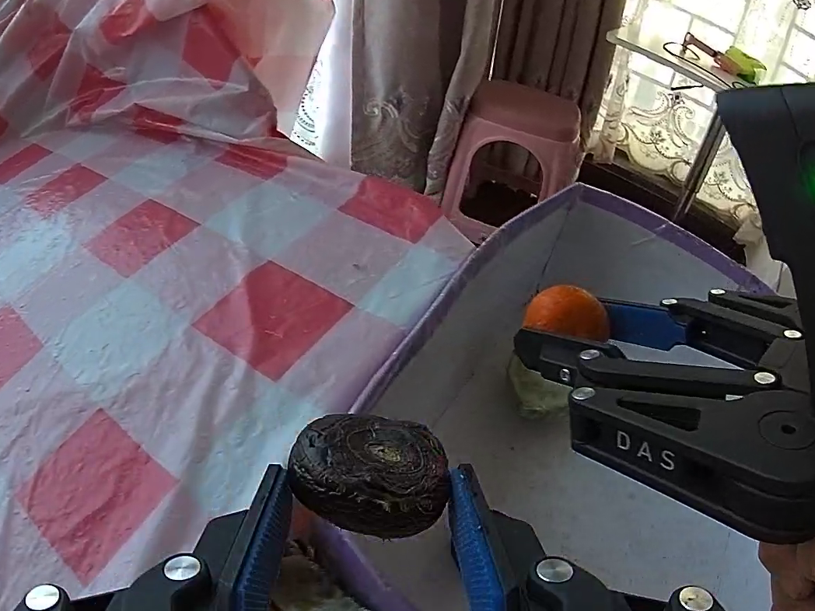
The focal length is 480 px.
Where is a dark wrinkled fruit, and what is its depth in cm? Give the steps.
Pixel: (371, 475)
Edge pixels: (289, 463), (450, 488)
Size in pixels = √((450 - 289)² + (488 - 463)²) = 163 px
Real size ≈ 3.9 cm
Depth = focal length × real size / size in pixels = 480 × 3.9 / 163 = 11.5 cm
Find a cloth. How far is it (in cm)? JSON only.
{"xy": [56, 289], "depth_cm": 22.2}
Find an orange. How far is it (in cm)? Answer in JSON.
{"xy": [565, 310], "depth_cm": 18.6}
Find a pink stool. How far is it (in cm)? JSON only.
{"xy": [518, 113], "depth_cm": 97.2}
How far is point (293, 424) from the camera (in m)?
0.184
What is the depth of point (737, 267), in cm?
27.8
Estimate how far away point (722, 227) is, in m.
1.390
